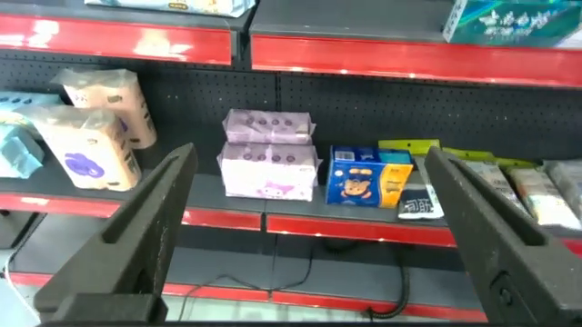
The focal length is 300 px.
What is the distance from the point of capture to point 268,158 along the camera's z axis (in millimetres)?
635

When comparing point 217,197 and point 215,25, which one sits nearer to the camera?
point 215,25

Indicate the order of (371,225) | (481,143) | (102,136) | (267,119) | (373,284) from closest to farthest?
(102,136)
(371,225)
(267,119)
(481,143)
(373,284)

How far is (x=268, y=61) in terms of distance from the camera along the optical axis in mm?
373

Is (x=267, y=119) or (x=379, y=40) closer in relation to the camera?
(x=379, y=40)

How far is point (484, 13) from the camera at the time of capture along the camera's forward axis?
33.5 centimetres

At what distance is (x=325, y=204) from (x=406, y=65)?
1.248 feet

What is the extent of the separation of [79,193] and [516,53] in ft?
2.69

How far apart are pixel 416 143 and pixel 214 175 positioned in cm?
52.2

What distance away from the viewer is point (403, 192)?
68.0cm

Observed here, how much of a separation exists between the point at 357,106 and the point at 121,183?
592 millimetres

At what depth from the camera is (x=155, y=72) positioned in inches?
29.23

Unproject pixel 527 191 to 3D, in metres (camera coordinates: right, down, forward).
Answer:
(0.556, 0.054, 0.690)

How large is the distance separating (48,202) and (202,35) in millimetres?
563

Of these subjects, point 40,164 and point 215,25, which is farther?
point 40,164

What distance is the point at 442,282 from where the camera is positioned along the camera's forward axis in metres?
0.95

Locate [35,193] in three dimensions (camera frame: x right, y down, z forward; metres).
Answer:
(-0.559, 0.057, 0.654)

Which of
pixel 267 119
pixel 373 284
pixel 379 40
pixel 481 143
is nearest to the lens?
pixel 379 40

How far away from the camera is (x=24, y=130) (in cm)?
67.9

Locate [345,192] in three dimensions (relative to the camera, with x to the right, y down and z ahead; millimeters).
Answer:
(120, 52, 647)

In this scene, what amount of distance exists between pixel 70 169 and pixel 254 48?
1.652 ft

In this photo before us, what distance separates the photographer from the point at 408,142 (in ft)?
2.55

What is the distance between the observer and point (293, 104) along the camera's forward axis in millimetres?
784
